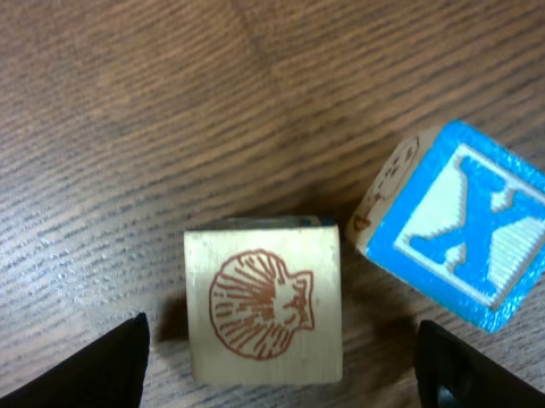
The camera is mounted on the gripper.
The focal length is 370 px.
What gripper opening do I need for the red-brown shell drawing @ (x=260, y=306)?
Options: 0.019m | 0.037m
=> 0.019m
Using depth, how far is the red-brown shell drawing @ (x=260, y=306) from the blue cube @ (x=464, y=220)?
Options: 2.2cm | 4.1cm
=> 4.1cm
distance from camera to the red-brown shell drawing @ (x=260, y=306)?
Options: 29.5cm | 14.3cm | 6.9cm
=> 6.9cm
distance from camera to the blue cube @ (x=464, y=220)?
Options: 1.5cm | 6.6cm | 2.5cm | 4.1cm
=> 6.6cm
